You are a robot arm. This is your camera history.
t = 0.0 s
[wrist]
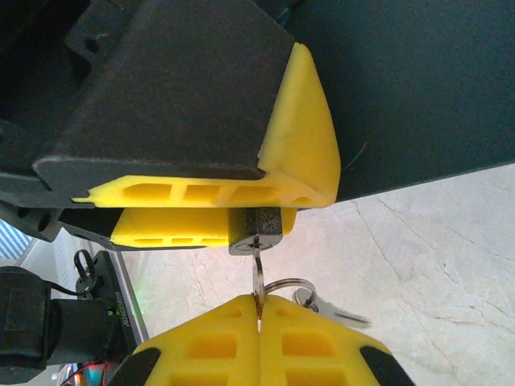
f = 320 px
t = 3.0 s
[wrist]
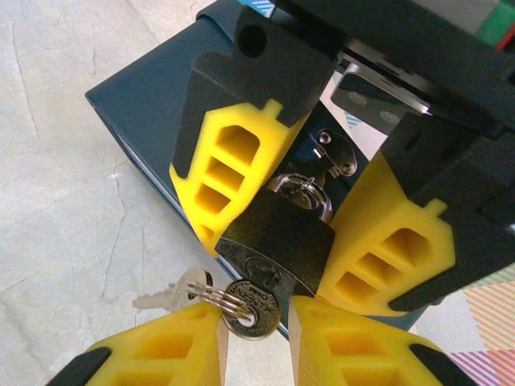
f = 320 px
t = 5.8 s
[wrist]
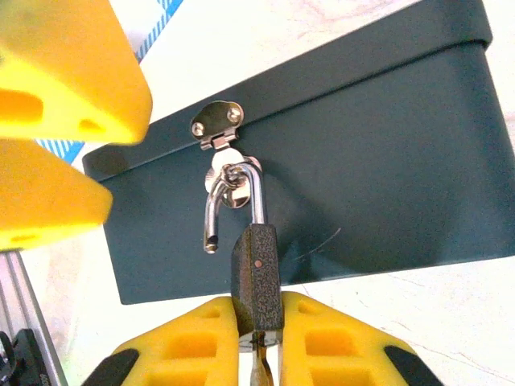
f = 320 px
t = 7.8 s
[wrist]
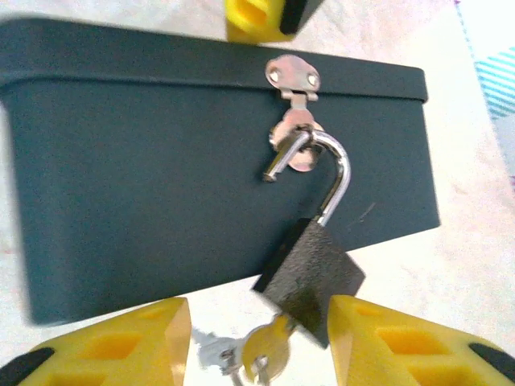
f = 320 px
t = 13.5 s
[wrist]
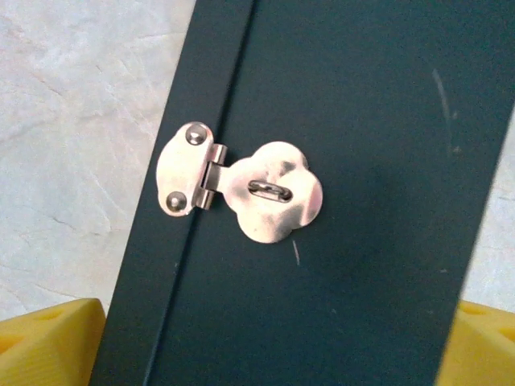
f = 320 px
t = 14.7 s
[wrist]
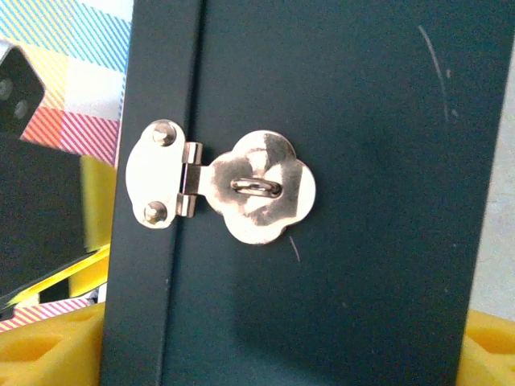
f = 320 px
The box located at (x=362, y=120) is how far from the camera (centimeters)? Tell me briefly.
It's about 6.3 cm away.

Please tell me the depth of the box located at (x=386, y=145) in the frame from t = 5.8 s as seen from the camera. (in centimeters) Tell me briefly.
Roughly 9.2 cm from the viewpoint.

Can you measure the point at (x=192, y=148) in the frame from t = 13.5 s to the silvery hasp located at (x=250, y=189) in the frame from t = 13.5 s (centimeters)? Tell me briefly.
About 1.9 cm, straight-line.

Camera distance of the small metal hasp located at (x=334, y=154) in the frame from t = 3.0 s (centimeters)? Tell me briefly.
Approximately 12.0 cm.

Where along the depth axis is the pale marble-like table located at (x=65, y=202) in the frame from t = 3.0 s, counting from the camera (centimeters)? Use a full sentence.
The camera is 19.9 cm from the pale marble-like table located at (x=65, y=202) in the frame from t = 3.0 s.

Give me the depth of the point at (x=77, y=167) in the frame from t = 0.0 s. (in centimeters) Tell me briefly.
Roughly 5.3 cm from the viewpoint.

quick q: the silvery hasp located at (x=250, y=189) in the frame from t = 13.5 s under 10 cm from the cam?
yes

